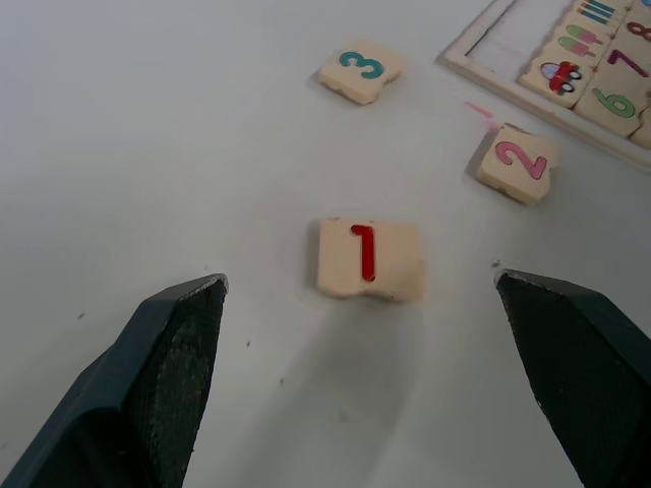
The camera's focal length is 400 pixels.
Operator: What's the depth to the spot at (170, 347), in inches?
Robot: Roughly 2.7in.
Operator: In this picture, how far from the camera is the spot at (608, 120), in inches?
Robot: Roughly 7.3in.
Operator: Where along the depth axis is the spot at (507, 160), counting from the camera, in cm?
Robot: Roughly 16.5cm.
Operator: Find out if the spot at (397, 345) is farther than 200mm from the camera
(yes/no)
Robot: No.
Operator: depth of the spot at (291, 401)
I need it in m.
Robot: Roughly 0.113m.
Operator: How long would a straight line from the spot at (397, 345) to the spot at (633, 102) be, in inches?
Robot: Roughly 7.0in.
